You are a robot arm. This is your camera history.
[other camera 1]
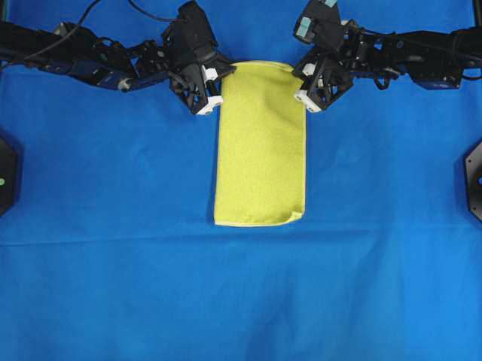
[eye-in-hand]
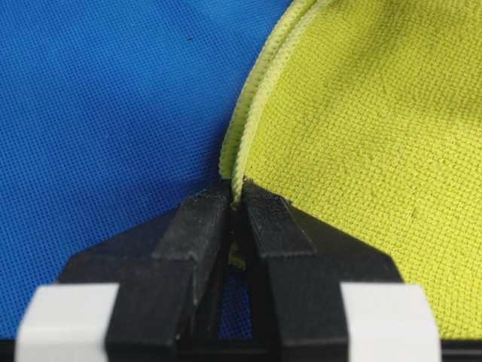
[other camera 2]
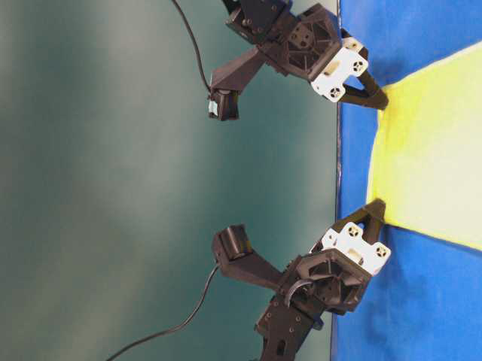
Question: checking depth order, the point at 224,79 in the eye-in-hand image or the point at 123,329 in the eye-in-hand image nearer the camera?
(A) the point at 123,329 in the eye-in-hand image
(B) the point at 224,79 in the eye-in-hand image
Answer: (A)

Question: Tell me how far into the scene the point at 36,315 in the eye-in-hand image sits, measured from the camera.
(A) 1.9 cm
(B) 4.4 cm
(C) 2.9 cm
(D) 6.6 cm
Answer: (D)

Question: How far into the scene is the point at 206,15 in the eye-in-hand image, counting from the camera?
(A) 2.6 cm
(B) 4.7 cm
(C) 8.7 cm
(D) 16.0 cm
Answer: (D)

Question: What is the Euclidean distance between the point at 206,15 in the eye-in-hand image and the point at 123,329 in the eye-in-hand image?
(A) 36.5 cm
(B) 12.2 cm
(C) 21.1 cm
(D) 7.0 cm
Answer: (B)

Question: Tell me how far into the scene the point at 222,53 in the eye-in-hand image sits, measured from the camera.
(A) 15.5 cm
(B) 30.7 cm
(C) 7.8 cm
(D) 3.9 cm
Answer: (A)

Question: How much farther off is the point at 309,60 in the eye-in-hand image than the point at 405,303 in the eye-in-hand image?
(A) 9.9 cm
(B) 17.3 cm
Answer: (A)

